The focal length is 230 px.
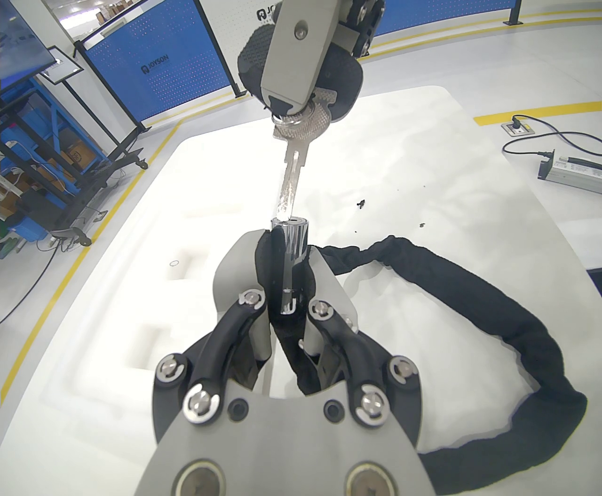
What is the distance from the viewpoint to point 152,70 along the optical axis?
2472 mm

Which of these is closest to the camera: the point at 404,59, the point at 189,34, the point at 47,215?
the point at 47,215

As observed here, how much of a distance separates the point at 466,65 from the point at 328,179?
2.296 meters

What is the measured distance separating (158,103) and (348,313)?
12.281ft

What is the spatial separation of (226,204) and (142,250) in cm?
12.2

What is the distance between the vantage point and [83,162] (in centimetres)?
231.5

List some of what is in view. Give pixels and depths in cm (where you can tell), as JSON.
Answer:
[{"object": "black-sleeved chain", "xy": [493, 300]}, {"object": "keyhole", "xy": [295, 219], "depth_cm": 11.9}, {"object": "lock", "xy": [291, 239], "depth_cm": 11.2}, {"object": "key", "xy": [295, 159], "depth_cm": 11.0}]

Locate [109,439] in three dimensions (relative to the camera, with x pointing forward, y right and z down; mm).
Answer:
(156, -135, 142)

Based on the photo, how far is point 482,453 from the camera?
120 mm

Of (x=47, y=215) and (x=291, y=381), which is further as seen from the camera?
(x=47, y=215)

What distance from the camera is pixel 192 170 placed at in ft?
1.482

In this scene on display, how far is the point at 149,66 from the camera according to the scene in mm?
2439

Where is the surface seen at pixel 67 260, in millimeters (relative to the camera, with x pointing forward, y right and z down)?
(1644, -1702, 60)

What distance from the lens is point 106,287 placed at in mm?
256

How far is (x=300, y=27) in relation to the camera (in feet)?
0.266

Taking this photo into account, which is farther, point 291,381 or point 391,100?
point 391,100

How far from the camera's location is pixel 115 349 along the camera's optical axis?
20.5 cm

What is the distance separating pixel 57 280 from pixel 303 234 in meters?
2.183
